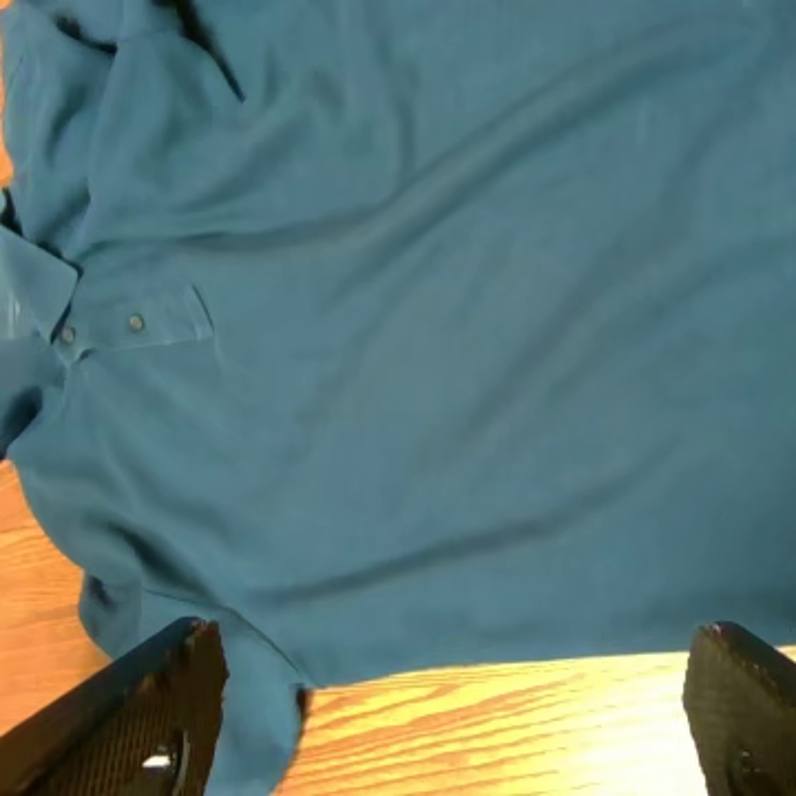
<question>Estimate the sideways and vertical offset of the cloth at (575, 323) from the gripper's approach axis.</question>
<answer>2.3in to the right, 1.7in down</answer>
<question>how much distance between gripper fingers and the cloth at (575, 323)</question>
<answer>10.8in</answer>
